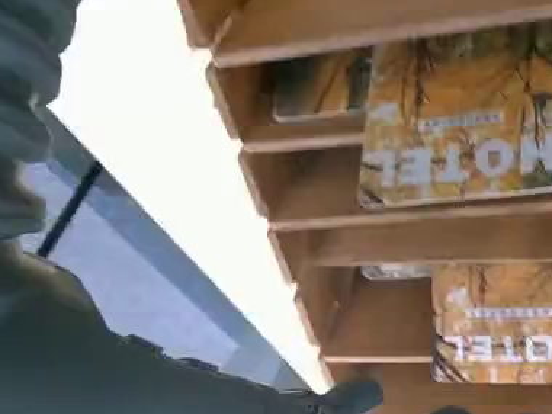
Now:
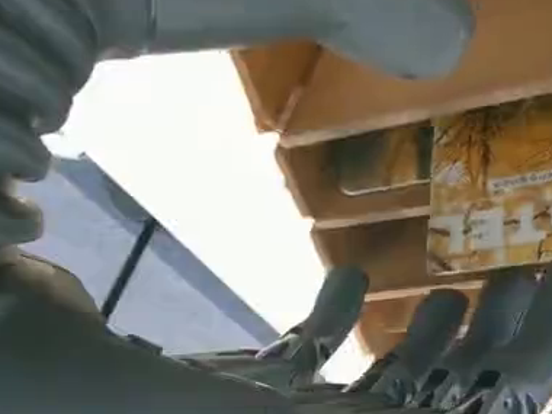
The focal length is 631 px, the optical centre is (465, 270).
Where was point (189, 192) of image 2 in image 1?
[125, 125]
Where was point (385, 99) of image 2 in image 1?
[319, 26]
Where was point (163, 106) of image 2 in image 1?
[101, 30]
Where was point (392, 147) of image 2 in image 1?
[326, 78]
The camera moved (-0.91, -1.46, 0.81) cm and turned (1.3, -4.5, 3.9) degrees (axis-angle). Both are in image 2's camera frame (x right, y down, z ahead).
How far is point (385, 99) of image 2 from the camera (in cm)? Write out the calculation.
Same point in image 1: (319, 26)
Lens distortion: small
Corrected for the turn = (319, 26) rotated by (-1.3, 4.5, -3.9) degrees = (356, 55)
Shift in y = 55 - 99 = -44 px
Pixels from centre = 55 - 270 = -215 px
Depth = (focal length * move down - pixels from centre * move ahead) / shift = (631 * (-1.46) - (-215) * 0.81) / (-44) = (-921.26 - (-174.15)) / (-44) = -747.11 / (-44) = 17.0 cm
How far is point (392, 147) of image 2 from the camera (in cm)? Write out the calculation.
Same point in image 1: (326, 78)
Lens distortion: small
Corrected for the turn = (326, 78) rotated by (-1.3, 4.5, -3.9) degrees = (366, 104)
Shift in y = 104 - 147 = -43 px
Pixels from centre = 104 - 270 = -166 px
Depth = (focal length * move down - pixels from centre * move ahead) / shift = (631 * (-1.46) - (-166) * 0.81) / (-43) = (-921.26 - (-134.46)) / (-43) = -786.8 / (-43) = 18.3 cm
